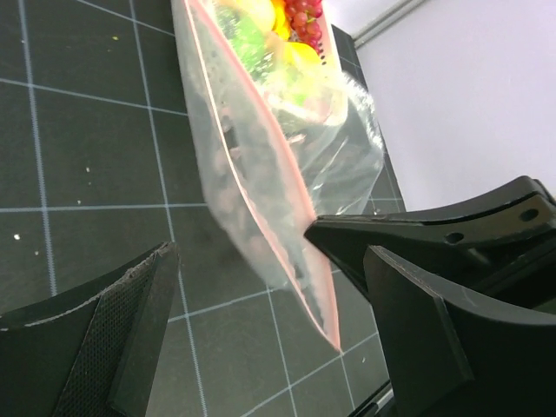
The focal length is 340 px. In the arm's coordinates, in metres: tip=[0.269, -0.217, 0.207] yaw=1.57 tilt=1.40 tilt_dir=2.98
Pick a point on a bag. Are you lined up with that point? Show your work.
Bag: at (261, 166)
Where the gripper would land if lowered straight down: (109, 311)
Error right in the picture ≈ 0.010 m
Error up in the picture ≈ 0.059 m
Picture right, in the arm's axes = (cos(yaw), sin(yaw)) = (cos(1.57), sin(1.57)) = (0.001, 1.000)
Picture up, in the arm's axes = (-sin(yaw), cos(yaw)) = (-1.000, 0.001)
Move = error right · picture right + error up · picture up = 0.010 · (0.001, 1.000) + 0.059 · (-1.000, 0.001) = (-0.059, 0.010) m
Goal = tip + move = (0.269, -0.217) + (-0.059, 0.010) = (0.210, -0.207) m
Distance to move = √((-0.059)² + 0.010²) = 0.060 m
Lined up (within 0.02 m)? 0.060 ≥ 0.02, so no
